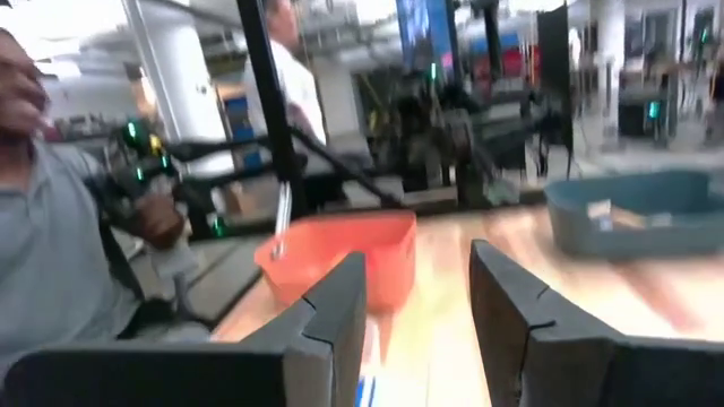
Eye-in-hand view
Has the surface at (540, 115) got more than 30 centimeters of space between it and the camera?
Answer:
Yes.
